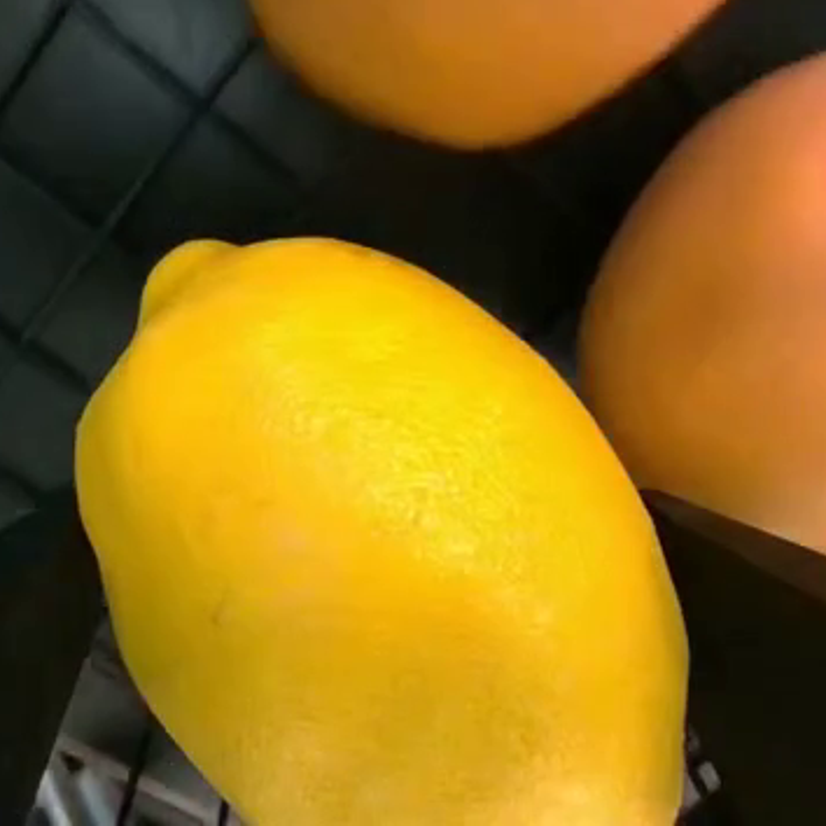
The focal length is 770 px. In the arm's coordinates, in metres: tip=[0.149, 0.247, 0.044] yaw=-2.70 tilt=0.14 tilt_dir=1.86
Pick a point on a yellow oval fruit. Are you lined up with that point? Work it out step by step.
Yellow oval fruit: pixel (362, 523)
Where the gripper would land: (395, 537)
Error right in the image ≈ -0.006 m
Error up in the image ≈ 0.023 m
Image right, in the arm's axes = (cos(yaw), sin(yaw)) = (cos(-2.70), sin(-2.70)) = (-0.904, -0.427)
Image up, in the arm's axes = (-sin(yaw), cos(yaw)) = (0.427, -0.904)
Move = error right × image right + error up × image up = -0.006 × (-0.904, -0.427) + 0.023 × (0.427, -0.904) = (0.015, -0.018) m
Goal = tip + move = (0.149, 0.247) + (0.015, -0.018) = (0.164, 0.229) m
Distance to move = √(0.015² + (-0.018)²) = 0.023 m
Lined up (within 0.02 m)? 0.023 ≥ 0.02, so no
